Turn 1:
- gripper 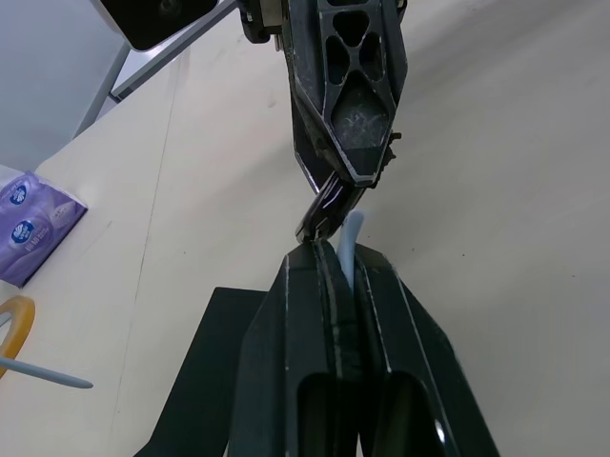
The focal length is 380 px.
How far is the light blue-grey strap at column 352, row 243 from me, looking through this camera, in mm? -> 79 mm
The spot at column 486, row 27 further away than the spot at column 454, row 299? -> Yep
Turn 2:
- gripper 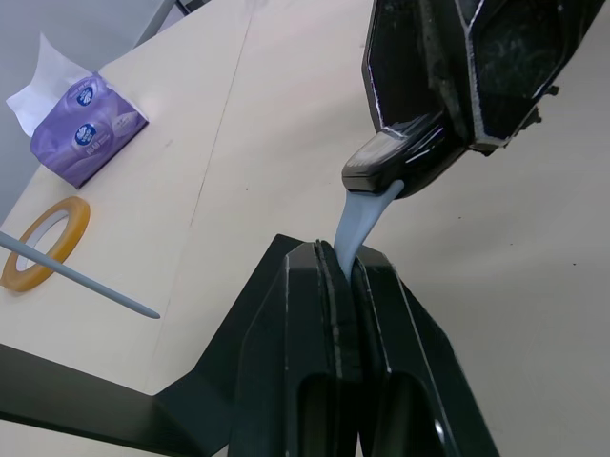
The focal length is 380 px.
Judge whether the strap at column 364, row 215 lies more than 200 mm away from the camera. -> Nope
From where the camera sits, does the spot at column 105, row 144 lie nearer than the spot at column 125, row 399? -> Nope
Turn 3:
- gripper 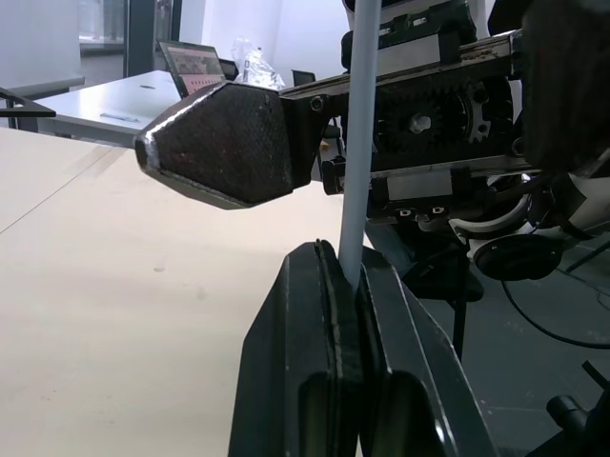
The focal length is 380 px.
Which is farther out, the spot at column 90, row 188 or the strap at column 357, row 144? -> The spot at column 90, row 188
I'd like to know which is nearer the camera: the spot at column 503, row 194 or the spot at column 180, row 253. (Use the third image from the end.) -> The spot at column 503, row 194
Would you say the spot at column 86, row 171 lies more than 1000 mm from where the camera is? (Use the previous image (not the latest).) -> Nope
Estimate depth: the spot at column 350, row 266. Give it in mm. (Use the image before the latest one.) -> 78 mm
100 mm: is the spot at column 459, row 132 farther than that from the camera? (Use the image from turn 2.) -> Nope
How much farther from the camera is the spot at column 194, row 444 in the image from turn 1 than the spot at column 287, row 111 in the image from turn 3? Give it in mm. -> 68 mm
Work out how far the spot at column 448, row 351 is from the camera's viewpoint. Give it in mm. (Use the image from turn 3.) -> 62 mm
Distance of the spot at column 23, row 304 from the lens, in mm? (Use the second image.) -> 358 mm
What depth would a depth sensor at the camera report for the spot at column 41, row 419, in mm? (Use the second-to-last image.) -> 121 mm
